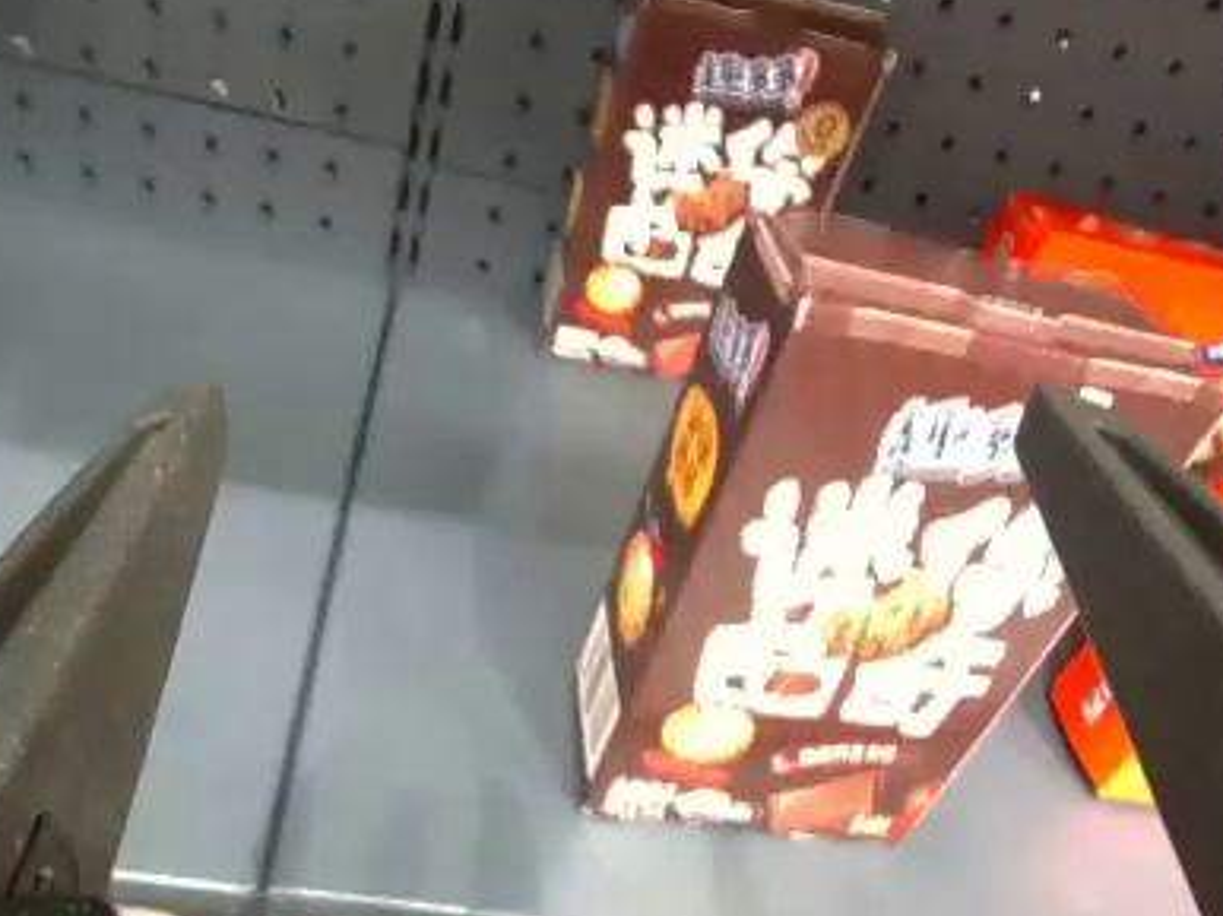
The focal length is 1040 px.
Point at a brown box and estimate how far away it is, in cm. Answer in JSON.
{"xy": [831, 610], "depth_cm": 21.8}
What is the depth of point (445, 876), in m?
0.240
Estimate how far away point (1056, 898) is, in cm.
27.3
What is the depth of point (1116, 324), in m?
0.196
